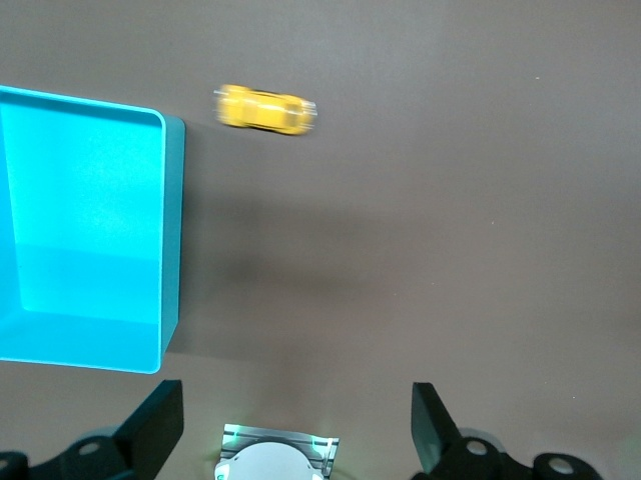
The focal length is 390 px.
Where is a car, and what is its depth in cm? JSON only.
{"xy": [265, 109], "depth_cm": 48.6}
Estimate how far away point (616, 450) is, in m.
0.704
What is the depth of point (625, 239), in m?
0.569
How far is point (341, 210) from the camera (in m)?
0.535
